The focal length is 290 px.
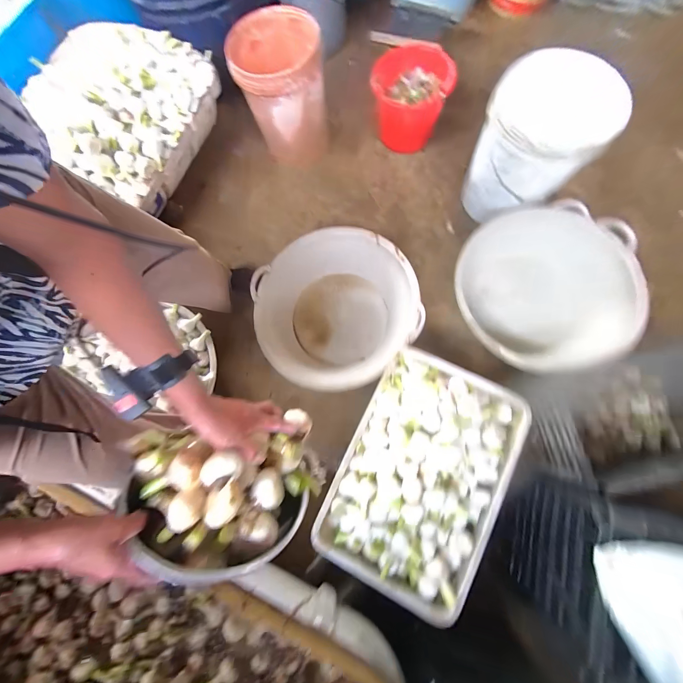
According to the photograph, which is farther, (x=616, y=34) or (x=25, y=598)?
(x=616, y=34)

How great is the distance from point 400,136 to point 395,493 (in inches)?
50.17

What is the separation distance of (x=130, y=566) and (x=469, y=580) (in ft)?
2.200

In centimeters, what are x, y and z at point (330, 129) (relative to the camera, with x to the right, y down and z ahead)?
(-5.2, -97.6, 135.8)

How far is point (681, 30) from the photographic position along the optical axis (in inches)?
41.17

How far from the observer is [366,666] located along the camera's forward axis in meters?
0.541

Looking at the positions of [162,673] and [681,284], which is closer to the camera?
[162,673]

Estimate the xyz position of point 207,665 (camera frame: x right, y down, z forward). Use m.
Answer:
(-0.316, 0.766, 0.696)

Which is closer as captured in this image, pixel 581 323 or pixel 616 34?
pixel 581 323

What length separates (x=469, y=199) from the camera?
1.053 metres

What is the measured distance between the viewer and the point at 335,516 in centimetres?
77.0

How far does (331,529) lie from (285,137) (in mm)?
1363

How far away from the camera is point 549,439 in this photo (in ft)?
2.791

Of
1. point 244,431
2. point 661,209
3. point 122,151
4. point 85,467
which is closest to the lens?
point 244,431

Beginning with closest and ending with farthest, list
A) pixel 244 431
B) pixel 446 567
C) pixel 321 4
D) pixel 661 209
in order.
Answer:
pixel 244 431 → pixel 446 567 → pixel 661 209 → pixel 321 4

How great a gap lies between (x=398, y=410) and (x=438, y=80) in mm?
1182

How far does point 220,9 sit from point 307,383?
4.760 ft

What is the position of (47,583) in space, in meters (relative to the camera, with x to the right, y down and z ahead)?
(-0.752, 0.619, 0.754)

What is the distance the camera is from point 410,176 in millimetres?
1145

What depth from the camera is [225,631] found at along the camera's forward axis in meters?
0.706

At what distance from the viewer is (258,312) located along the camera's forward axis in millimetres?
976

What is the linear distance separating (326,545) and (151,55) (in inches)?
69.71

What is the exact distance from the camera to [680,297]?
1147 millimetres
